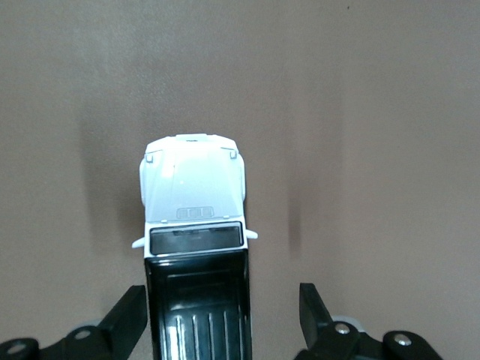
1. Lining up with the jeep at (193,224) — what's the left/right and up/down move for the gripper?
Left by 1.1 cm, up by 4.7 cm
